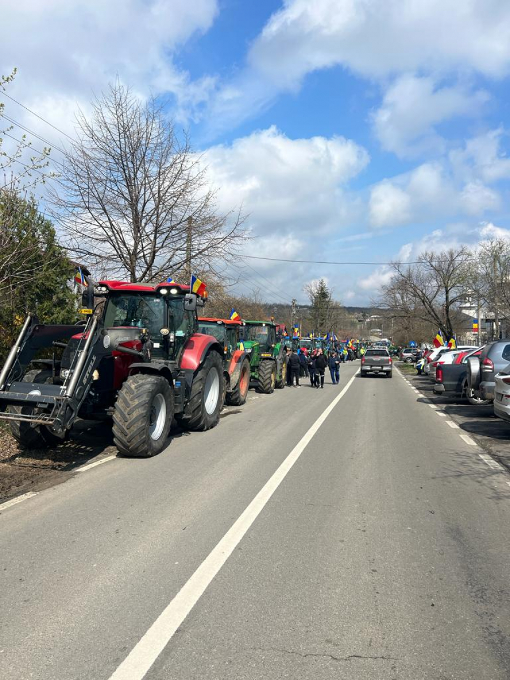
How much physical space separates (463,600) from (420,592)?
0.97ft

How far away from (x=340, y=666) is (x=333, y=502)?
3039 millimetres

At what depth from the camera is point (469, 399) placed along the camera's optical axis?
50.2 feet

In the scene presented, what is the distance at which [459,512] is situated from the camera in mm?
5707

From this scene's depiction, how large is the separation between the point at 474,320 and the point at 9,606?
47893 mm

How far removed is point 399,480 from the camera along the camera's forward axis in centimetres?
700

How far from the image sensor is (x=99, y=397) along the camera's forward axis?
26.8 feet

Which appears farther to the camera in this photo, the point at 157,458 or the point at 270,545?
the point at 157,458

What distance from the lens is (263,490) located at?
21.0ft

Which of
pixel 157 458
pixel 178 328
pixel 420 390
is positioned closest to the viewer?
pixel 157 458

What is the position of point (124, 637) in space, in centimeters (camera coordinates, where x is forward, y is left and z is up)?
(324, 79, -180)

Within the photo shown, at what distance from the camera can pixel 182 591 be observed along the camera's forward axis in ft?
12.6

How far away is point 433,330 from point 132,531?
71.9 m

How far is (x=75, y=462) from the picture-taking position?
25.7 feet

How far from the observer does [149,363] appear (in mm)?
8555

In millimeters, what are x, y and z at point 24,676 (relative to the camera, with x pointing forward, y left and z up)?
(2859, 1232, -1799)

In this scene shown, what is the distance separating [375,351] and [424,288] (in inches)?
523

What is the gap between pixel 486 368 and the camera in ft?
41.9

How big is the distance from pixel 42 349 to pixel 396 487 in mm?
6469

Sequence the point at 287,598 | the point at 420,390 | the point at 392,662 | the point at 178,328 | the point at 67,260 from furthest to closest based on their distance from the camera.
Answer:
the point at 420,390 → the point at 67,260 → the point at 178,328 → the point at 287,598 → the point at 392,662

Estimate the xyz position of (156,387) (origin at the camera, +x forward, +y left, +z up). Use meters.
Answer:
(8.03, 1.48, -0.72)

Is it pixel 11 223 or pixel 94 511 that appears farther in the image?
pixel 11 223
